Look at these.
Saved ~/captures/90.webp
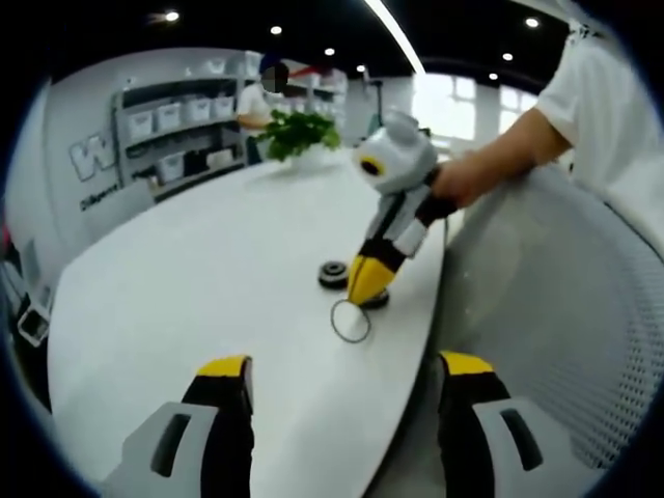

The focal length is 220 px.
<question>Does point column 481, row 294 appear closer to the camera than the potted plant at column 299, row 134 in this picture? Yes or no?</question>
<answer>Yes</answer>
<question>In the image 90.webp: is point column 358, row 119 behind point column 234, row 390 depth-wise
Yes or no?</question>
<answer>Yes</answer>
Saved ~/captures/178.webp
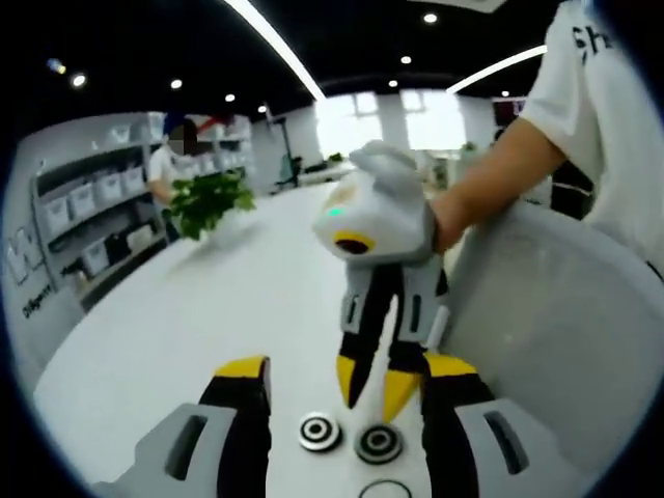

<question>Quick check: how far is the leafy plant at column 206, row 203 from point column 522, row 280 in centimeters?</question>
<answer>About 80.7 cm.</answer>
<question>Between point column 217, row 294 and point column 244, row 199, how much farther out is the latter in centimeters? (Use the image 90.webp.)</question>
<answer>The gap is 37.0 cm.</answer>
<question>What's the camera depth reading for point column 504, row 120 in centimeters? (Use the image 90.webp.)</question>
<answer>I'd estimate 298.3 cm.</answer>
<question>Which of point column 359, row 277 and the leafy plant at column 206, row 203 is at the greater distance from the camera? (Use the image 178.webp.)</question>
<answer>The leafy plant at column 206, row 203 is more distant.</answer>
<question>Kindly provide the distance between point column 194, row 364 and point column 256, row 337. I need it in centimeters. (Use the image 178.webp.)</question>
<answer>Approximately 11.8 cm.</answer>
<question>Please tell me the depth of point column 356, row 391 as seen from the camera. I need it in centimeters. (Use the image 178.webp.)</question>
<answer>The camera is 16.1 cm from point column 356, row 391.</answer>
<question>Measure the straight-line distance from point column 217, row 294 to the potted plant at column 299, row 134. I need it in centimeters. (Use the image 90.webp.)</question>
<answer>Approximately 73.7 cm.</answer>
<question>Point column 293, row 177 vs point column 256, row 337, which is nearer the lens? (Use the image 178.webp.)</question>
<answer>point column 256, row 337</answer>
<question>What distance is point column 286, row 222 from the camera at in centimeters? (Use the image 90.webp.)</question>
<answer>Roughly 46.5 cm from the viewpoint.</answer>
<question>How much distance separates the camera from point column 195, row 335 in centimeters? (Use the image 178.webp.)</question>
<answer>Close to 32.1 cm.</answer>
